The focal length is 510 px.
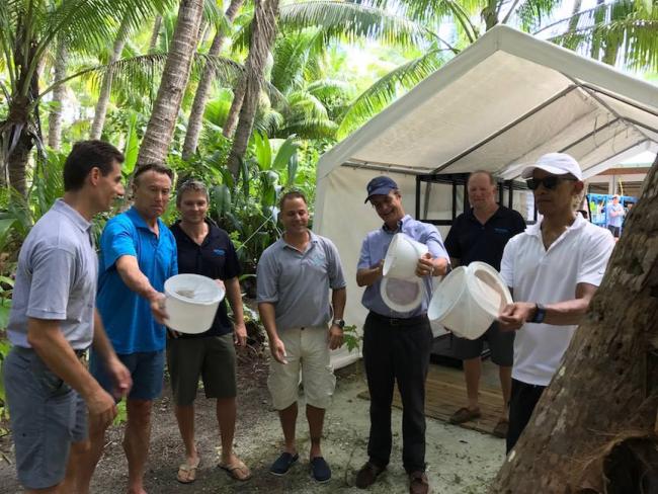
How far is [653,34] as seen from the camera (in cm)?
931

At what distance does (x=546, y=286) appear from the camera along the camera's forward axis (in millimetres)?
2342

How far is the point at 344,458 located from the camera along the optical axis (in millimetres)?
3645

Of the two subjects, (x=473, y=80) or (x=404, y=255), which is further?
(x=473, y=80)

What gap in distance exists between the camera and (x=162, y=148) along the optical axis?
202 inches

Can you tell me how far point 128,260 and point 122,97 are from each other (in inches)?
598

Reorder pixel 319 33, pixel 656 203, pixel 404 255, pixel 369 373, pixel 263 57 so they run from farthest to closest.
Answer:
pixel 319 33 → pixel 263 57 → pixel 369 373 → pixel 404 255 → pixel 656 203

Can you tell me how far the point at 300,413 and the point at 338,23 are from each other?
943 centimetres

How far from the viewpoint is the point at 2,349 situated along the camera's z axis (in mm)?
3145

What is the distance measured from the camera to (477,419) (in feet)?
13.9

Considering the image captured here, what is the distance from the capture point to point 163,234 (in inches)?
119

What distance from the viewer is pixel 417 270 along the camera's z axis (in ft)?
9.04

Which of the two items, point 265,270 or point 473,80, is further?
point 473,80

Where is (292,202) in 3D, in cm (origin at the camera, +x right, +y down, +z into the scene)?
(-24, -28, 324)

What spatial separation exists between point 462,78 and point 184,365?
117 inches

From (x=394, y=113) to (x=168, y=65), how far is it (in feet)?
8.67

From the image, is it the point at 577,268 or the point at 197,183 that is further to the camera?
the point at 197,183

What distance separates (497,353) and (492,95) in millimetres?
2277

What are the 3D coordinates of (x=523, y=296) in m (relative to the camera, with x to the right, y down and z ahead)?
(0.94, 0.24, 2.44)

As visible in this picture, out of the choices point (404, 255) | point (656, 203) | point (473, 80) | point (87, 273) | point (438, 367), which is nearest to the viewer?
point (656, 203)

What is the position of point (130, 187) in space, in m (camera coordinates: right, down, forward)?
(-2.09, -0.62, 5.30)

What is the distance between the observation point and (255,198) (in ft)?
24.2

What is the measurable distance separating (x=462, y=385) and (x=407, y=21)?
929 centimetres
